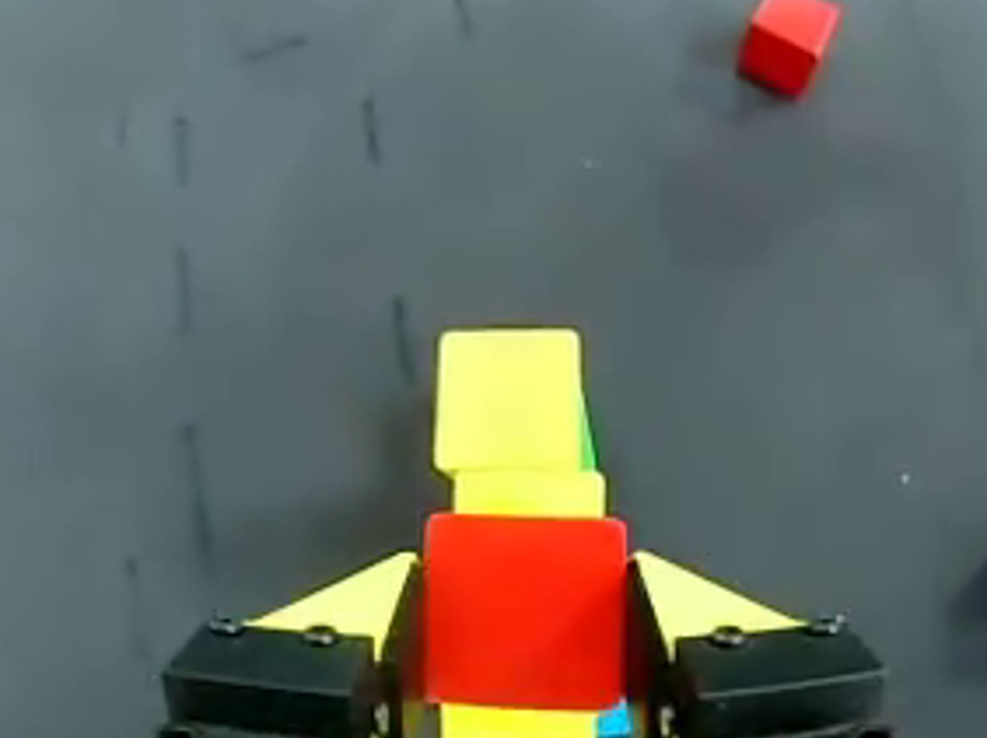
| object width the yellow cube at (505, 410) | 29 mm. |
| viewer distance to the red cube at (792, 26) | 260 mm. |
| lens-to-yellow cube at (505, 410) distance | 152 mm. |
